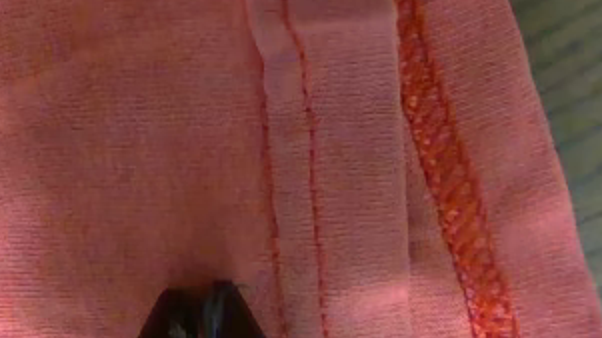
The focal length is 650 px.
In camera coordinates, pixel (351, 183) has a depth of nine centimetres.
Seen from the camera, pixel (71, 333) lies at a depth of ten centimetres.
The distance between the lens and pixel (541, 207) is ten centimetres.
Pixel (71, 333) lies at a distance from pixel (351, 183) of about five centimetres.
